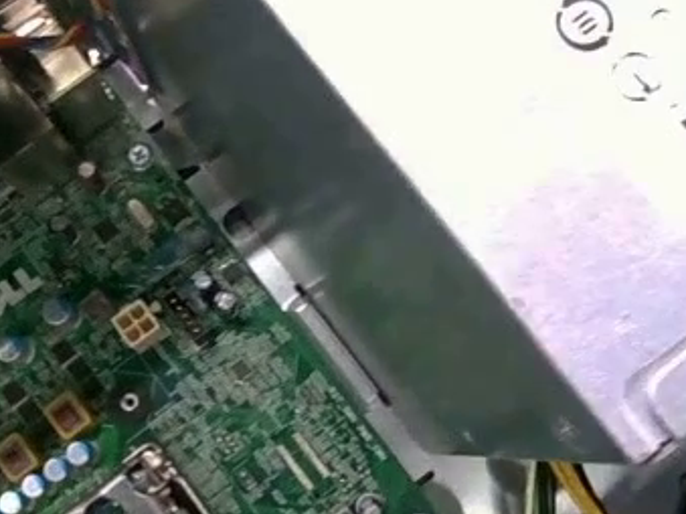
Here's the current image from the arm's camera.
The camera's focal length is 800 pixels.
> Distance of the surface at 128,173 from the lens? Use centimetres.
23.5 centimetres.
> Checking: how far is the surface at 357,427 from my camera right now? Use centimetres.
22.1 centimetres.
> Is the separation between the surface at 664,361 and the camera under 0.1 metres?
Yes.
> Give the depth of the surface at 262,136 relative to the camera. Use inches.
5.7 inches.
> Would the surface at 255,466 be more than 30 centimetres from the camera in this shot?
No.
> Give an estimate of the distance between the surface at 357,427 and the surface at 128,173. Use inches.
3.9 inches.
